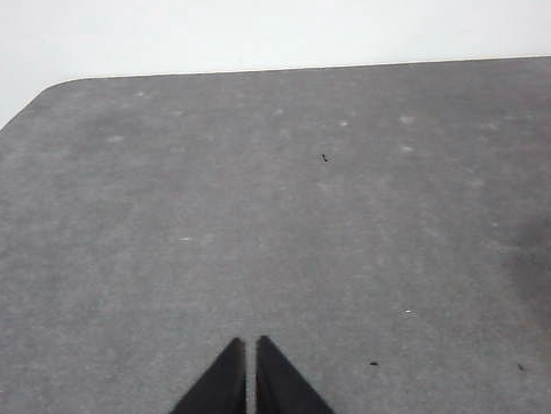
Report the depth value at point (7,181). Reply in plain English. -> The depth of point (7,181) is 17.9in.
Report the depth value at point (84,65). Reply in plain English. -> The depth of point (84,65) is 27.2in.
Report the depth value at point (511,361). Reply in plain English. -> The depth of point (511,361) is 10.6in.
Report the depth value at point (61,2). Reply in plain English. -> The depth of point (61,2) is 25.6in.
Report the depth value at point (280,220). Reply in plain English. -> The depth of point (280,220) is 15.4in.
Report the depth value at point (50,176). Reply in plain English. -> The depth of point (50,176) is 18.2in.
